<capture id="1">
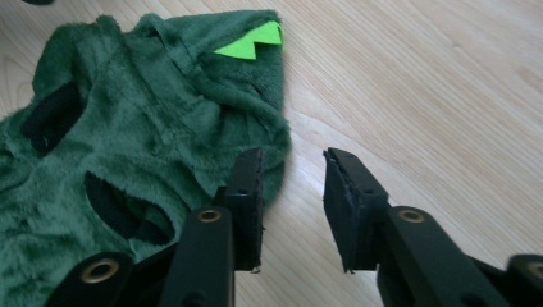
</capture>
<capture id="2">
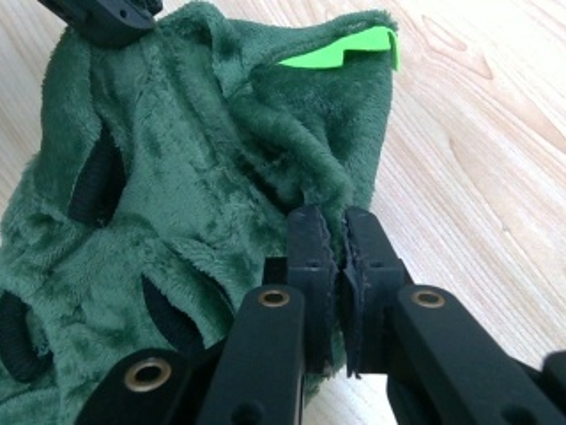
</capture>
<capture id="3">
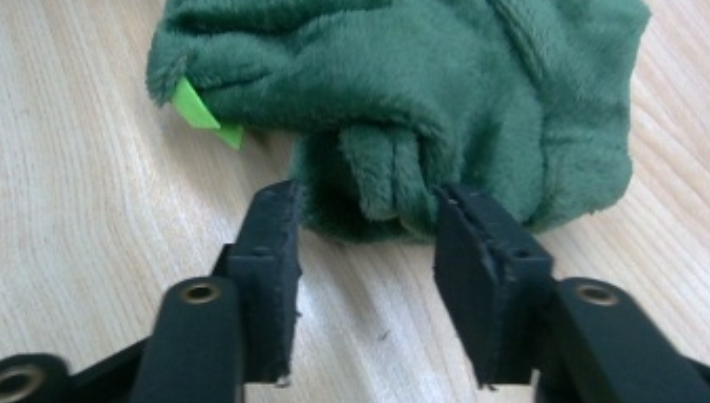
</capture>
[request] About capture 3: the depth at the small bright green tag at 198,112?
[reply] 13.1 centimeters or so.
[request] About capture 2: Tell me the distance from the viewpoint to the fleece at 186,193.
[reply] The depth is 13.1 centimeters.
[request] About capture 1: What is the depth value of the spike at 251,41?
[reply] Approximately 16.6 centimeters.
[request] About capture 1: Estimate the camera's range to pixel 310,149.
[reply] About 15.7 centimeters.
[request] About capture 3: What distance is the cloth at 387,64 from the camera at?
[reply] The cloth at 387,64 sits about 12.6 centimeters away.
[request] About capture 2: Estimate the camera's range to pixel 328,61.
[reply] Close to 12.7 centimeters.
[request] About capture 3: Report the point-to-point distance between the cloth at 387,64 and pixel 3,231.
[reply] About 12.0 centimeters.
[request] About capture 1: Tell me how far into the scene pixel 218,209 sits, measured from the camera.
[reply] Pixel 218,209 sits about 7.2 centimeters away.
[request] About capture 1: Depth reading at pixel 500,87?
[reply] Approximately 15.4 centimeters.
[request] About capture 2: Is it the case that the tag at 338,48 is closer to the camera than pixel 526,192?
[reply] yes
